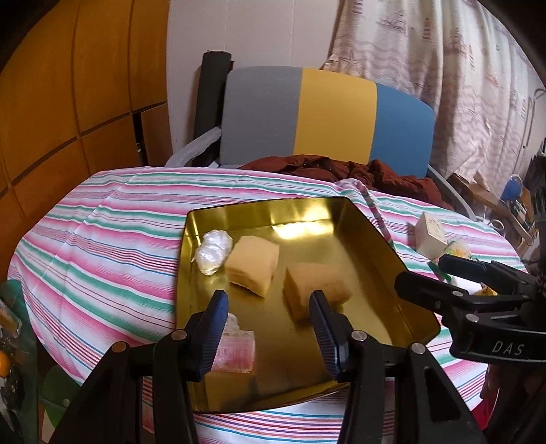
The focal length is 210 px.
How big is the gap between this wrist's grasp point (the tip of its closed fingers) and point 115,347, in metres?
0.094

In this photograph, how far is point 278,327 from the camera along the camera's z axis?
0.737 feet

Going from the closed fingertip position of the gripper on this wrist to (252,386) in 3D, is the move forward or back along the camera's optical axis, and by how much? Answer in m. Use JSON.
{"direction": "forward", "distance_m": 0.041}

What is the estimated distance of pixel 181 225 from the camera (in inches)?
13.97

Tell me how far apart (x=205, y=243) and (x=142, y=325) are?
13.8 centimetres

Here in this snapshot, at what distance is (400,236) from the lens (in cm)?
36.5

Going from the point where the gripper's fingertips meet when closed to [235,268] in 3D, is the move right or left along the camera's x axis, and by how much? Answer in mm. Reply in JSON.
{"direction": "left", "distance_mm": 39}

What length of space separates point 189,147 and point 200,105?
17.85 inches

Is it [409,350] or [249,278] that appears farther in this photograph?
[249,278]

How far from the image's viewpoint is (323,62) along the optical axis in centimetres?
83.6

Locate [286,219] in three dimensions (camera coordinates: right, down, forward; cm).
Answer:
(3.1, -3.2, 35.9)

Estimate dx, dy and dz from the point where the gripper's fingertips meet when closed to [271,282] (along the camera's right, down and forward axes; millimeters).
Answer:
(4, 23, 142)

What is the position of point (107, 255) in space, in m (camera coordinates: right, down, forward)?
(-0.281, 0.030, 0.289)

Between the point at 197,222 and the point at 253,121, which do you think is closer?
the point at 197,222

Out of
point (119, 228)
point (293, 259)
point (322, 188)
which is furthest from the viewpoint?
point (322, 188)

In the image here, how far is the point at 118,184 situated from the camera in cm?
47.7

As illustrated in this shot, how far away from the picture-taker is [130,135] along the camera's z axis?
84.3cm

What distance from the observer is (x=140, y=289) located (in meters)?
0.250

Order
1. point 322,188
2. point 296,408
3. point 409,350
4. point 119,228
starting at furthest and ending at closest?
point 322,188 > point 119,228 > point 296,408 > point 409,350

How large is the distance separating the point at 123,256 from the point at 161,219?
10.8 centimetres

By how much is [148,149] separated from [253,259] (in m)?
1.162

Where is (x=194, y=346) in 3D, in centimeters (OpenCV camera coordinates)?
(-2.9, 4.3, 7.2)

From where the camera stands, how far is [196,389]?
162 mm

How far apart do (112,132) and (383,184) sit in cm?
122.0

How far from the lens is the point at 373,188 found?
2.381 feet

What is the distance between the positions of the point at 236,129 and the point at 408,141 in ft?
2.861

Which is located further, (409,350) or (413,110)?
(413,110)
